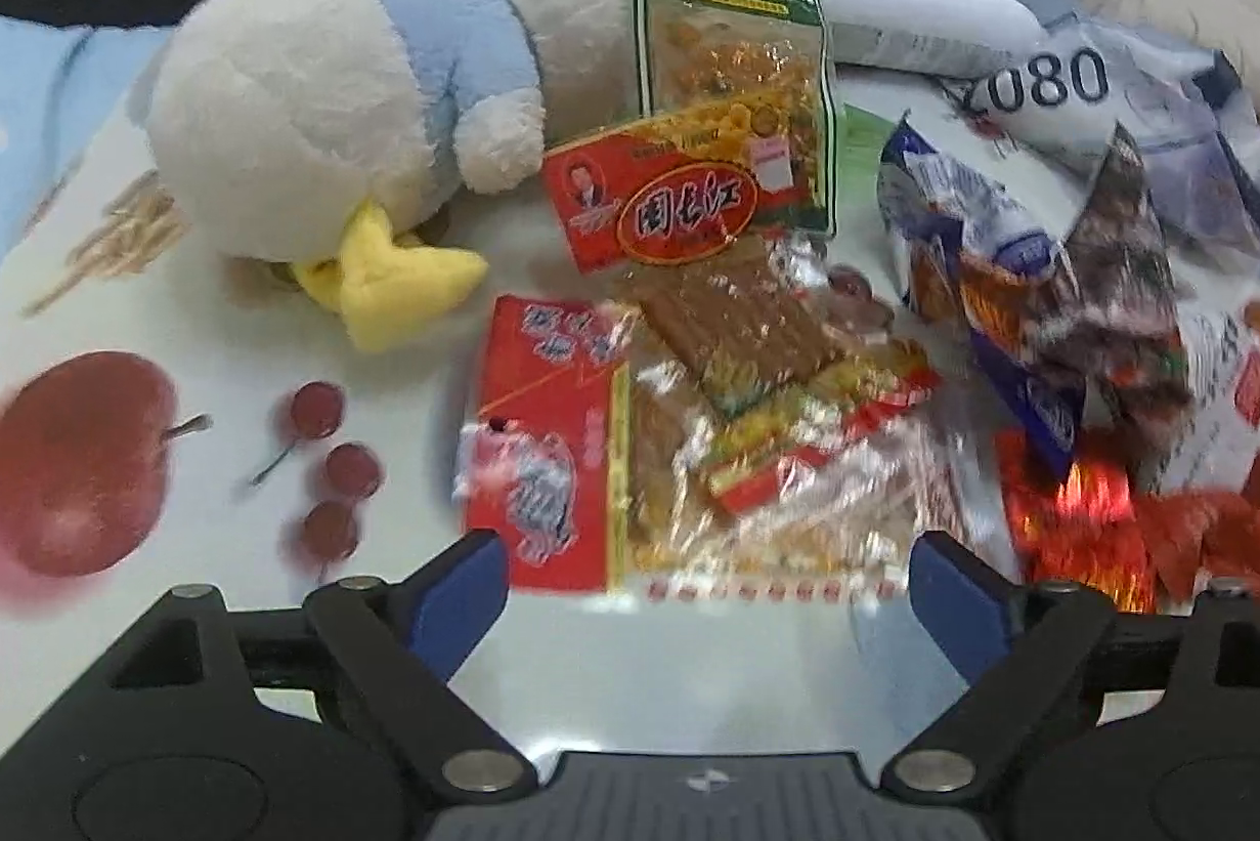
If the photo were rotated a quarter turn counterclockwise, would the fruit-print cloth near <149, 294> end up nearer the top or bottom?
Bottom
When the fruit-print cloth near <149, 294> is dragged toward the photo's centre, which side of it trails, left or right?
Left
